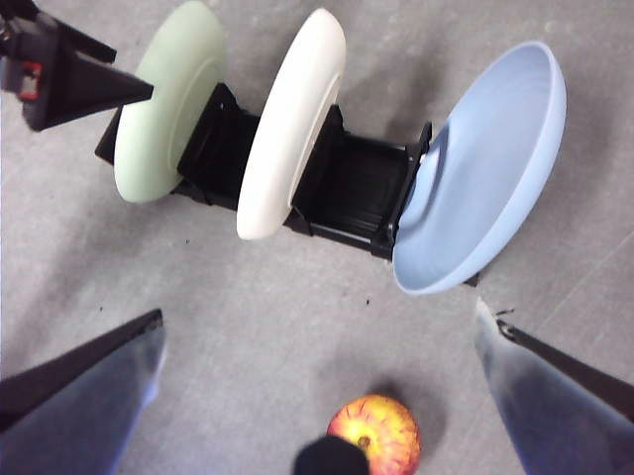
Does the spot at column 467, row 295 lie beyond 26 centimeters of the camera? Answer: Yes.
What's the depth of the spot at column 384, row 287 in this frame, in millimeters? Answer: About 425 millimeters.
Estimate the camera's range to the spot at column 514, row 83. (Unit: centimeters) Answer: About 33.6 centimeters.
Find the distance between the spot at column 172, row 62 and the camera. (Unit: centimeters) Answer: About 35.9 centimeters.
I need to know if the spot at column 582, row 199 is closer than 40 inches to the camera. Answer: Yes.
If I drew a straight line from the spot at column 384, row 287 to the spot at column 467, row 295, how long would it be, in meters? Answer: About 0.074 meters.
